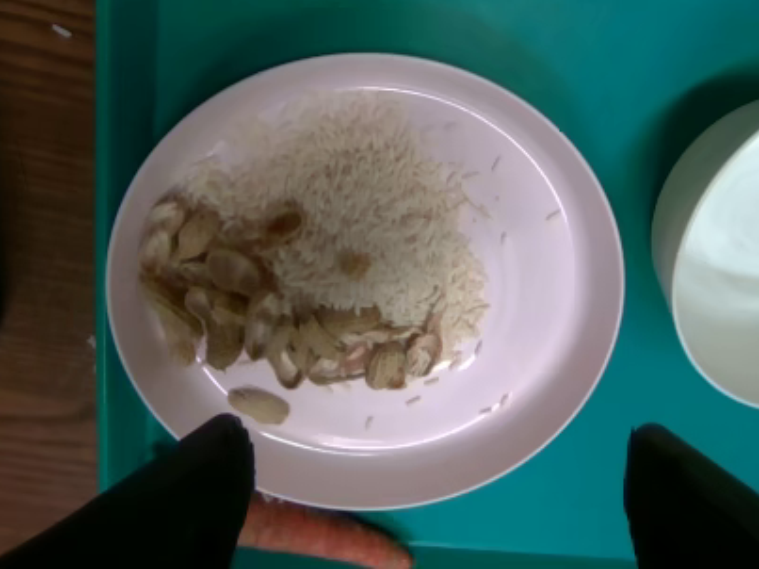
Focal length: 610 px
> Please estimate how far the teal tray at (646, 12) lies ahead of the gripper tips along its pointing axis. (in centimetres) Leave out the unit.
15.4
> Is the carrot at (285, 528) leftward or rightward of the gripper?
left
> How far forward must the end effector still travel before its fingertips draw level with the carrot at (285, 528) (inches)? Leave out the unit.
4.4
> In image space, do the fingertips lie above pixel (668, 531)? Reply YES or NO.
YES.
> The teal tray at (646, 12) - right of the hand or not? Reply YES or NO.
YES.
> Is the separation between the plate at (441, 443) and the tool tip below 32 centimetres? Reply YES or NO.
YES.
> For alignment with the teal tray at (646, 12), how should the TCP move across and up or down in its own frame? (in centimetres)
7.2 right, 4.7 up
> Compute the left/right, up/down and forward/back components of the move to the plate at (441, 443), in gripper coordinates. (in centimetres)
0.1 right, 12.9 down, 12.9 forward
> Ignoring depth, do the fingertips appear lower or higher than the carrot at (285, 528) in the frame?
Higher.
